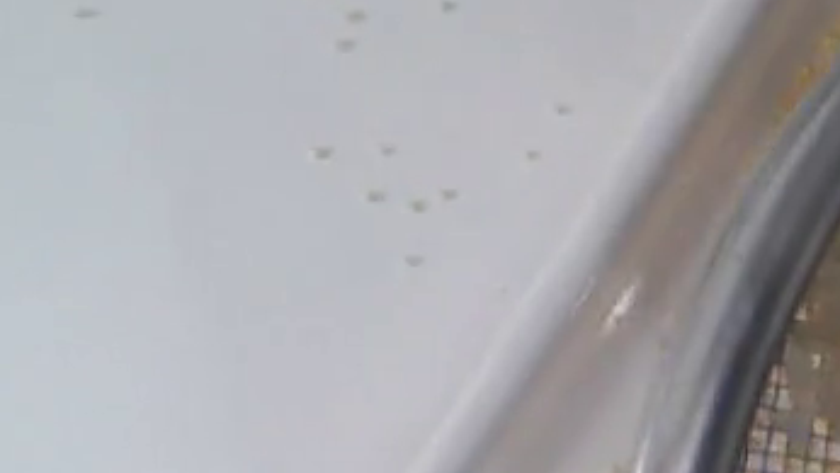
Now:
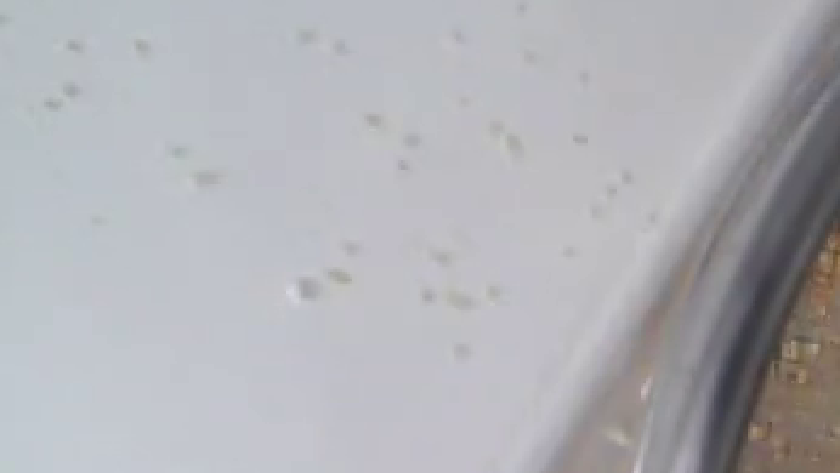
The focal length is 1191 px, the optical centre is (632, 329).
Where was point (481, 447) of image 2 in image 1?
[437, 376]
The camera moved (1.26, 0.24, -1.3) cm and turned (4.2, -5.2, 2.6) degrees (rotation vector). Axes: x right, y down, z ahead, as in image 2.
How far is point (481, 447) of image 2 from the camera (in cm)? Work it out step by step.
In image 1: (437, 376)
Lens distortion: small
Corrected for the turn = (437, 376) rotated by (-4.2, 5.2, -2.6) degrees = (550, 469)
Shift in x = 550 - 481 = 69 px
Pixels from centre = 550 - 632 = -82 px
Depth = (focal length * move right - pixels from centre * move ahead) / shift = (1191 * 1.26 - (-82) * (-1.3)) / 69 = (1500.66 - 106.6) / 69 = 1394.06 / 69 = 20.2 cm
